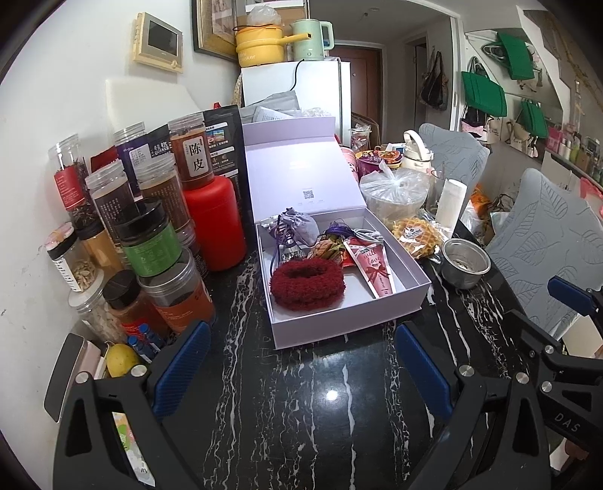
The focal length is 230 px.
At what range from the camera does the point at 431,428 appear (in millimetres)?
175

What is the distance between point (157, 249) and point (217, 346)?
0.153m

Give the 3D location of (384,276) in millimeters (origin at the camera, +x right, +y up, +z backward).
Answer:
(131, -34, -344)

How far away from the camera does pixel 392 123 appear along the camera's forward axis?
2.971 m

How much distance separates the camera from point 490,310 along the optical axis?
0.286 metres

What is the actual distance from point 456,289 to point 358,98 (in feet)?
12.659

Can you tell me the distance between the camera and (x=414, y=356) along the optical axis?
8.3 centimetres

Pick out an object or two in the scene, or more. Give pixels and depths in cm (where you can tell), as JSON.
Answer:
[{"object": "white wall", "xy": [75, 68]}, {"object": "small framed screen", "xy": [160, 40]}, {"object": "black marble desk", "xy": [302, 396], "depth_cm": 23.1}, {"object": "open white gift box", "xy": [351, 320], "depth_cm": 27.8}]

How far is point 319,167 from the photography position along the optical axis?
0.470m

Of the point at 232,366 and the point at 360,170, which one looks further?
the point at 360,170

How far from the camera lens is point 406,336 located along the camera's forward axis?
0.302 feet

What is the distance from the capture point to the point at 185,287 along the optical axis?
25.5 centimetres

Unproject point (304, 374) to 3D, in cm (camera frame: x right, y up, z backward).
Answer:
(0.5, -14.4, -25.3)

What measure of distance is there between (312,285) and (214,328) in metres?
0.156

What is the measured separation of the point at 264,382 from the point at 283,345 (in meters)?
0.054

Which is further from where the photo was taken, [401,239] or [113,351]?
[401,239]

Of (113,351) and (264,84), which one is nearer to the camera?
(113,351)

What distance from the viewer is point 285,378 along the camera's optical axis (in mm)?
249
